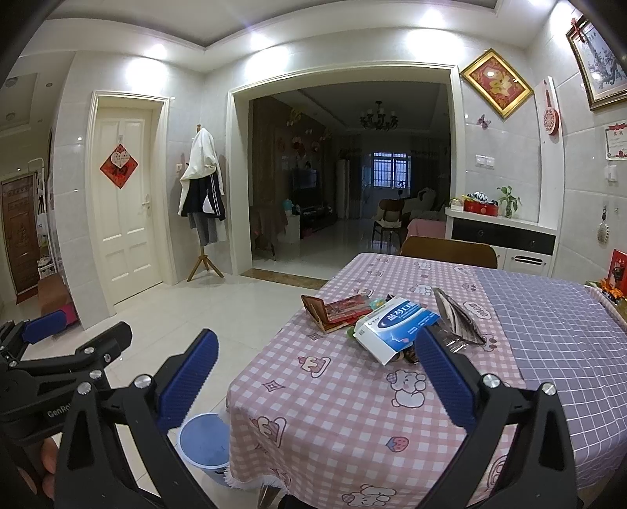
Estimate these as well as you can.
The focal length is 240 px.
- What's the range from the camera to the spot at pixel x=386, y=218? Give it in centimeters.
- 371.2 cm, roughly.
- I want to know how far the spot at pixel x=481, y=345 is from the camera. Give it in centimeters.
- Roughly 37.2 cm from the viewpoint.
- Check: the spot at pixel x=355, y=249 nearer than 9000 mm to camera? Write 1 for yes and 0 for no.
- 1
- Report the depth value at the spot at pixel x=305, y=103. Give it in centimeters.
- Estimated at 362.6 cm.
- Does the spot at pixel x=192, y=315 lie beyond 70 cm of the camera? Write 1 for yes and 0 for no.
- 1
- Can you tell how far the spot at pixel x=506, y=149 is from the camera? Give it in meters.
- The spot at pixel x=506, y=149 sits about 1.283 m away.
